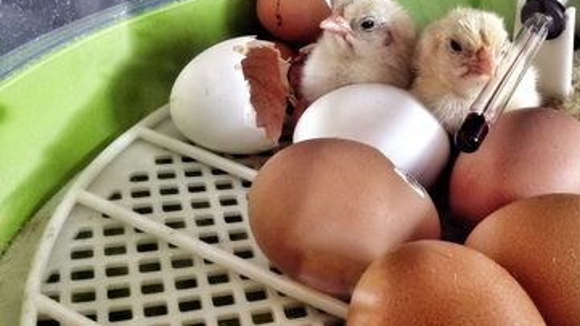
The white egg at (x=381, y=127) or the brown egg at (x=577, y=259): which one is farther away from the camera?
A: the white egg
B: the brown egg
A
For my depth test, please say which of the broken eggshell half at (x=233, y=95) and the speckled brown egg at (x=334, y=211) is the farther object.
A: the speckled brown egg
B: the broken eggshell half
B
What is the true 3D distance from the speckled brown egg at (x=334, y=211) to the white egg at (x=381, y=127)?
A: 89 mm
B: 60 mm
B
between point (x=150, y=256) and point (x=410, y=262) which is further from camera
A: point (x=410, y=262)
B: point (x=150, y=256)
B
